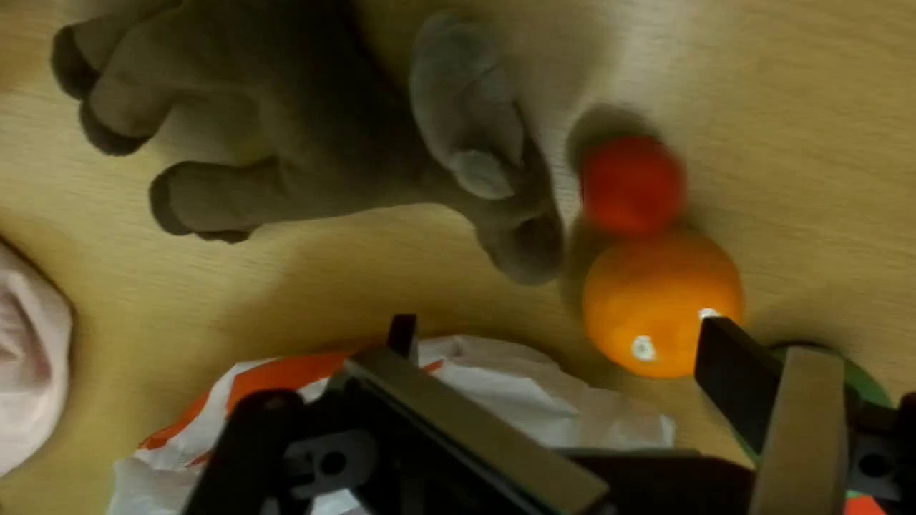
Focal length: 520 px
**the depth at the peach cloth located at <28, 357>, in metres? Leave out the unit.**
0.318

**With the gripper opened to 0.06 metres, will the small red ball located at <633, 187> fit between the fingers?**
Yes.

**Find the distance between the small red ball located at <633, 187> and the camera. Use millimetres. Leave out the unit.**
219

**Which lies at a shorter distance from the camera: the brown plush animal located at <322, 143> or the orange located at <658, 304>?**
brown plush animal

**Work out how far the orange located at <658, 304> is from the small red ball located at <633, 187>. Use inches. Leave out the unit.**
2.2

